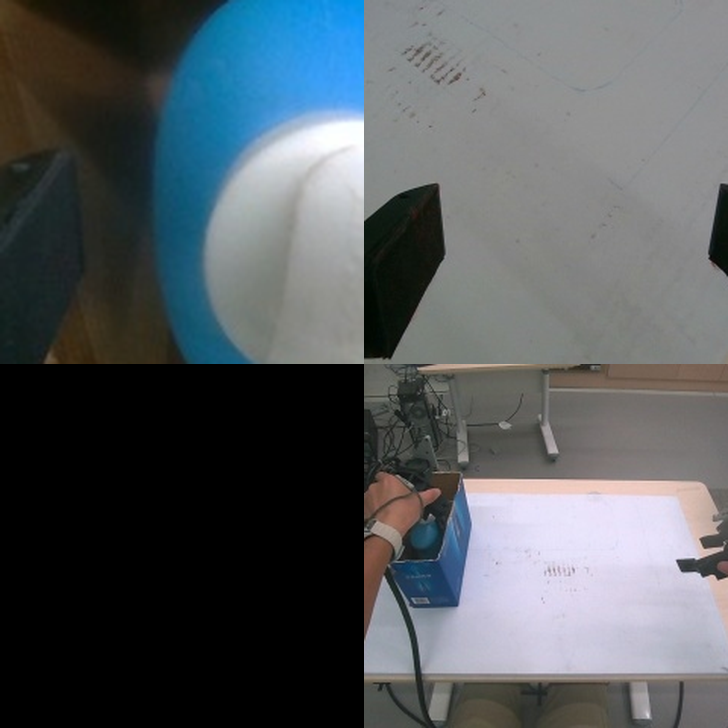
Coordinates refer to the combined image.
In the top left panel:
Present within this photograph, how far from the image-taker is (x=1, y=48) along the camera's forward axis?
4.84 inches

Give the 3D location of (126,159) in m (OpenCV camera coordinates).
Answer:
(-0.018, -0.007, 0.198)

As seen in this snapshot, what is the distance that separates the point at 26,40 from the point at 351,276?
96 millimetres

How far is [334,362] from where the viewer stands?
0.239ft

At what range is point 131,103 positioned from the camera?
0.22 metres

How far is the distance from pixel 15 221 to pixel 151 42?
18.8cm

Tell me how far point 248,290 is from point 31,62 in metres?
0.09

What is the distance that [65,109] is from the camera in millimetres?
151

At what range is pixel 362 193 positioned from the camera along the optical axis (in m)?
0.07

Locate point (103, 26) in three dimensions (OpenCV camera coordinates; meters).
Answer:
(-0.026, -0.053, 0.206)

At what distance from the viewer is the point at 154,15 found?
0.823 feet

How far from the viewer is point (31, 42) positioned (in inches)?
5.46

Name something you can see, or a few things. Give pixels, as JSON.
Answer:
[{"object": "smooth blue bottle", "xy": [293, 73]}]

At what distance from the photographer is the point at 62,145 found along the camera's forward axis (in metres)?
0.14
